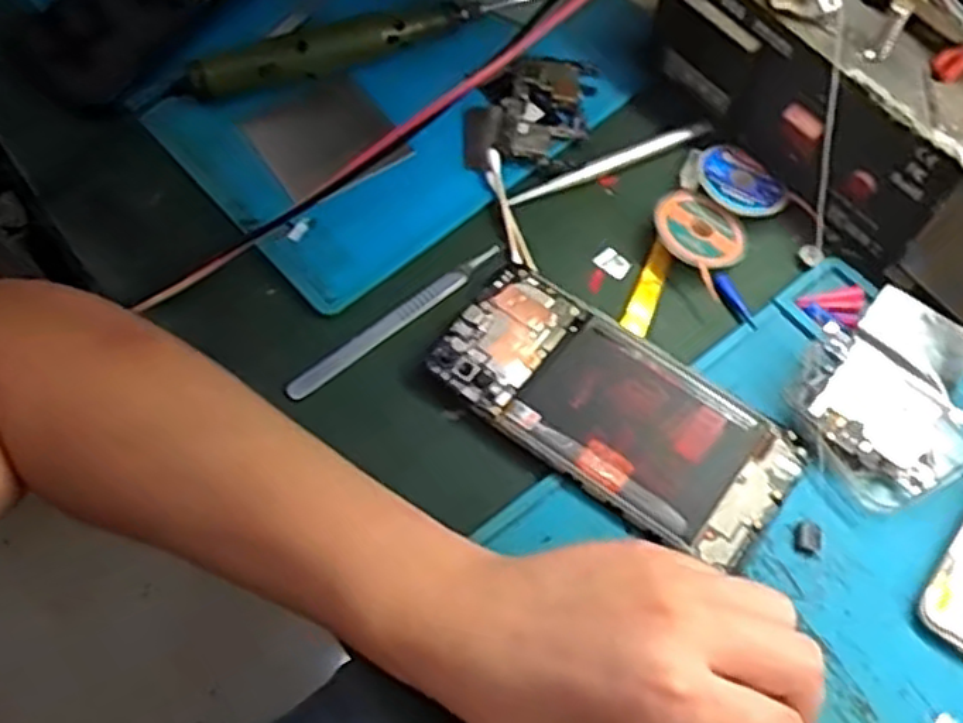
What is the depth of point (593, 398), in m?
0.37
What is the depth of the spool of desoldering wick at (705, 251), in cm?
41.9
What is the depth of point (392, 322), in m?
0.41
